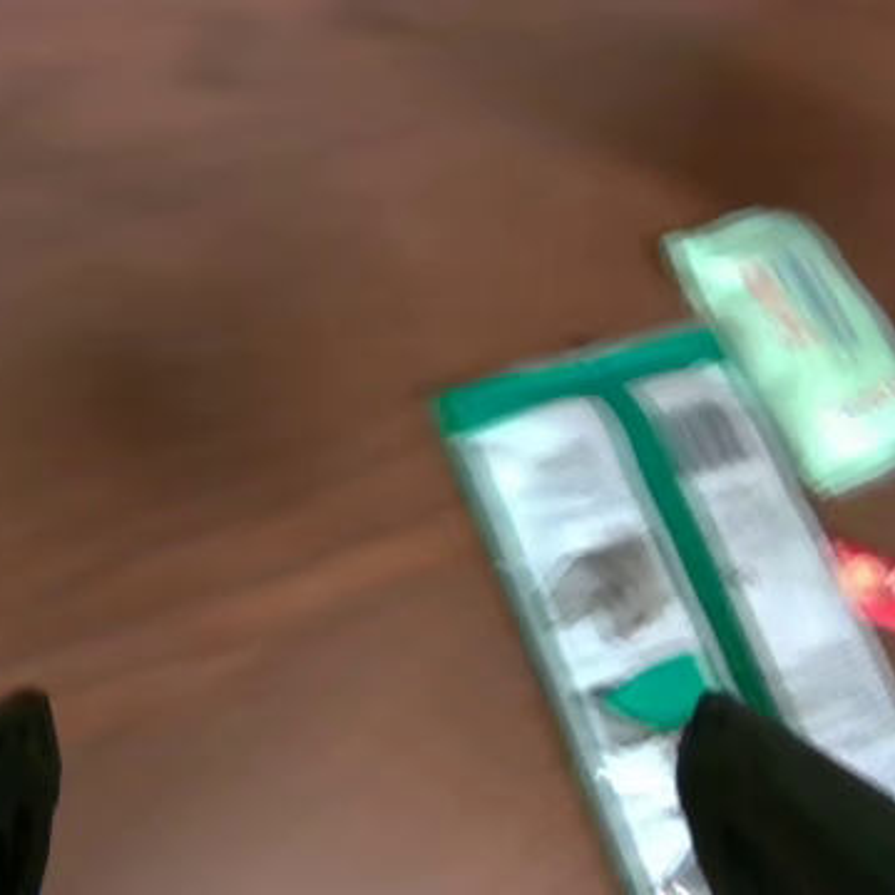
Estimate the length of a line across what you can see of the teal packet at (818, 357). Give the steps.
True size ≈ 13.6 cm
Endpoints: (729, 217), (890, 471)
Apparent size = √((890 − 729)² + (471 − 217)²) = 301 px
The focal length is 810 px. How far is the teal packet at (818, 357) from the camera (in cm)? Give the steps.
Depth = focal length × true size ÷ apparent size = 810 × 13.6 ÷ 301 = 36.6 cm
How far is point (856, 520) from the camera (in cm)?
35.8
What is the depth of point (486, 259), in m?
0.37
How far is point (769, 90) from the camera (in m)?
0.45
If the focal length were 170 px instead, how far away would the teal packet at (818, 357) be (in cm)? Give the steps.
Depth = focal length × true size ÷ apparent size = 170 × 13.6 ÷ 301 = 7.7 cm
